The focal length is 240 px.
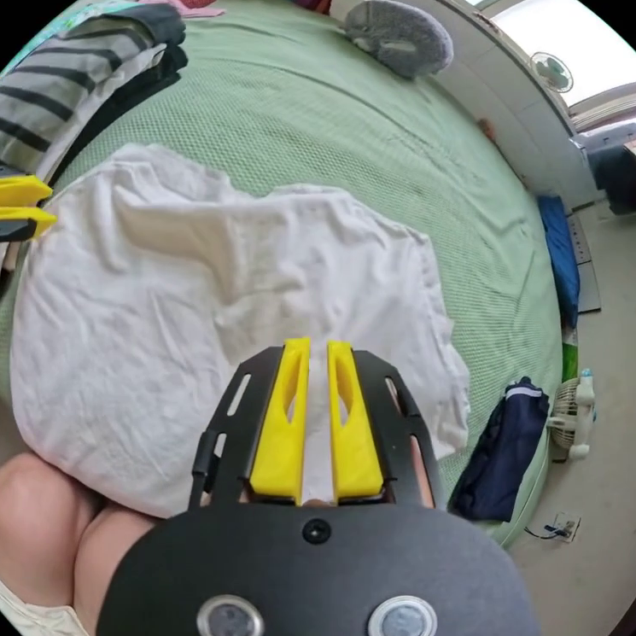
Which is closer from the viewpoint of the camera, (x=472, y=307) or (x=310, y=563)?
(x=310, y=563)

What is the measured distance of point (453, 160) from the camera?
1.478 ft

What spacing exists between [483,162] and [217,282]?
0.841 metres

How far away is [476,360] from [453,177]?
383mm

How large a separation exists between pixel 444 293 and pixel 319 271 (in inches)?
7.06

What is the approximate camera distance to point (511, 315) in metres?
0.376

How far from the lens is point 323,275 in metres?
0.233

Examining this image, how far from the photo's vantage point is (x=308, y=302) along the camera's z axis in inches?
8.73

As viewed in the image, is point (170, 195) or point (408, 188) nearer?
point (170, 195)

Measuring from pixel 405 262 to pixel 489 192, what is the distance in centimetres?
49.2

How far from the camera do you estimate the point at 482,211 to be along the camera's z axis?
426 millimetres

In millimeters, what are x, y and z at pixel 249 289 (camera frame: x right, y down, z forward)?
(-59, -25, 204)

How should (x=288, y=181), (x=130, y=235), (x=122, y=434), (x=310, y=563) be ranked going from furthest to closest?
(x=288, y=181), (x=130, y=235), (x=122, y=434), (x=310, y=563)

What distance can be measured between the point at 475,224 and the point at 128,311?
53.3 cm

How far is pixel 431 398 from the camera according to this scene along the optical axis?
22.2cm

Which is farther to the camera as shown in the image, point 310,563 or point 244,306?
point 244,306

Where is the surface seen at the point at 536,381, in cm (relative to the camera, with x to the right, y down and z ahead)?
(50.8, 12.8, 39.8)

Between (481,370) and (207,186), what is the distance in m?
0.416

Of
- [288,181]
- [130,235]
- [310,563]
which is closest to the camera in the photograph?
[310,563]

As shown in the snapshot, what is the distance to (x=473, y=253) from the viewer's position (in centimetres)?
35.3

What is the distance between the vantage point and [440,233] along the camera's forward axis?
327 millimetres

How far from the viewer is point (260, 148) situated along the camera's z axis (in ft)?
0.798

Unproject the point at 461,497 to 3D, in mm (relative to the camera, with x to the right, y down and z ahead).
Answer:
(207, 249, 239)
